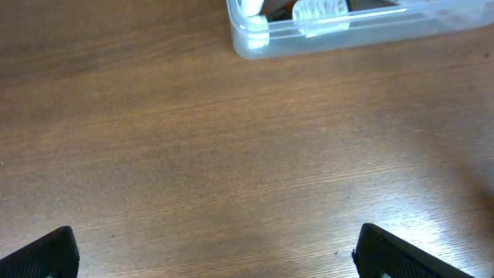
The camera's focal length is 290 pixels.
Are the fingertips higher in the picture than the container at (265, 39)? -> No.
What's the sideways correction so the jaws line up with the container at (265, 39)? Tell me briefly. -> For the container at (265, 39): 4.4 cm to the right.
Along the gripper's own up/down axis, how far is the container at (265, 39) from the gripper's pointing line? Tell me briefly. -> Moving 3.5 cm up aligns it.
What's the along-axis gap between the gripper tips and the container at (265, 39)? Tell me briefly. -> That'd be 22.0 cm.
